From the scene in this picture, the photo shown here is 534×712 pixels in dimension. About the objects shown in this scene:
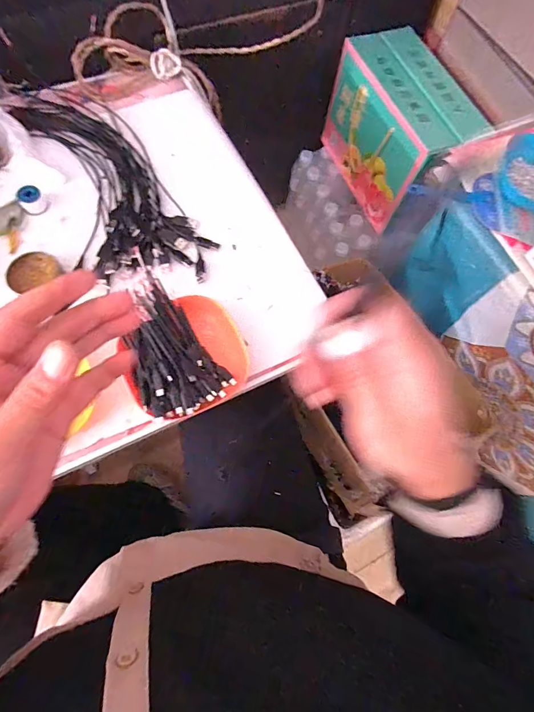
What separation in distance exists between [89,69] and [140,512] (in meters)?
0.775

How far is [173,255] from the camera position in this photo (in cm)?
50.6

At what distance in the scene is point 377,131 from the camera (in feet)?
2.521

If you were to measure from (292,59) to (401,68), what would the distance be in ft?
0.729

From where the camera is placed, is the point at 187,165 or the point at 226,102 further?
the point at 226,102

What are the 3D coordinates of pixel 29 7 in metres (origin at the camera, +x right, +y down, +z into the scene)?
(-0.331, -0.486, 0.526)

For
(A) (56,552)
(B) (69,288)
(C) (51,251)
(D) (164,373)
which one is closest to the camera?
(B) (69,288)

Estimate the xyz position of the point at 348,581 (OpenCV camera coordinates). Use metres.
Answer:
(0.080, 0.221, 0.370)

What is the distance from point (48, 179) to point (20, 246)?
0.110 m

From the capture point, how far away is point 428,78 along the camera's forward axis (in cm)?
73.8

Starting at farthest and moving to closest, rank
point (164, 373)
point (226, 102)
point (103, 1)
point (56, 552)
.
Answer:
1. point (226, 102)
2. point (56, 552)
3. point (103, 1)
4. point (164, 373)

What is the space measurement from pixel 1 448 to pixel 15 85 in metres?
0.652

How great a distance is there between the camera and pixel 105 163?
1.810ft

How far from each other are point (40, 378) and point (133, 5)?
67.2 centimetres

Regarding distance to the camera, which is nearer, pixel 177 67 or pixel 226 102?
pixel 177 67

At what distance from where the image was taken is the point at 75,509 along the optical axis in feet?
2.287

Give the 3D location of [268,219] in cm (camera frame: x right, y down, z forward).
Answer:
(0.2, -19.9, 54.7)

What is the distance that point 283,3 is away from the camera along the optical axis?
63.5cm

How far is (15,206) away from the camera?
510mm

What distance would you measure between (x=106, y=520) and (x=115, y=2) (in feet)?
2.808

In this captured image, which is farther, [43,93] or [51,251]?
[43,93]

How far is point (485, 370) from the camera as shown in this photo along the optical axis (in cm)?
62.5

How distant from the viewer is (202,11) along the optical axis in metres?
0.599
